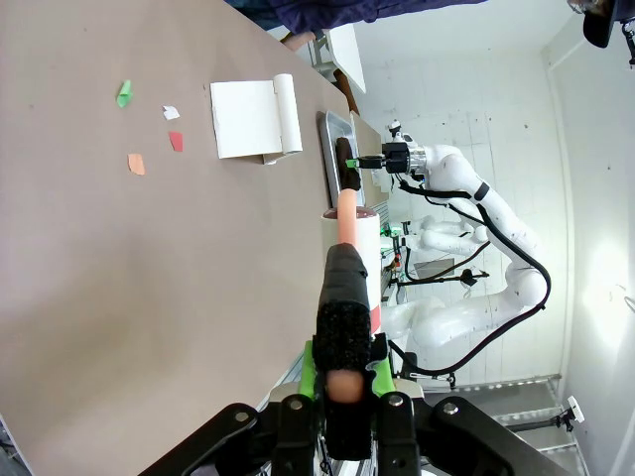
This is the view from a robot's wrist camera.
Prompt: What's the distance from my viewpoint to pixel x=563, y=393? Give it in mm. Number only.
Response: 3336

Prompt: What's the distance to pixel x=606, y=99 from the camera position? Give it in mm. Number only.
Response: 2121

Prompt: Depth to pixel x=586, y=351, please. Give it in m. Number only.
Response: 2.855

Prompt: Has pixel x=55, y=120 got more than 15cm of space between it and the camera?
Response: yes

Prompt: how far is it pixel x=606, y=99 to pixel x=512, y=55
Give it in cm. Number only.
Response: 138.4

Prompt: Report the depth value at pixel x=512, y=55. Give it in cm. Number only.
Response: 316.5

